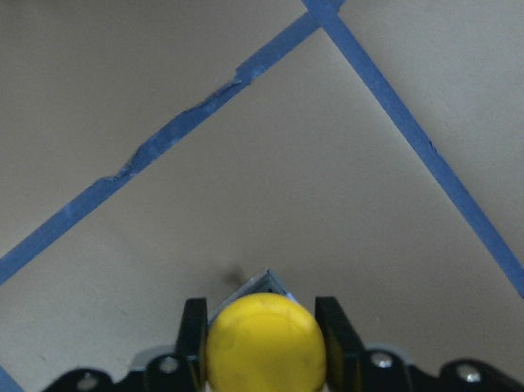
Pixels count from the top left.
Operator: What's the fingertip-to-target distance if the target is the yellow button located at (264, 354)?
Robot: 27 mm from the fingertips.
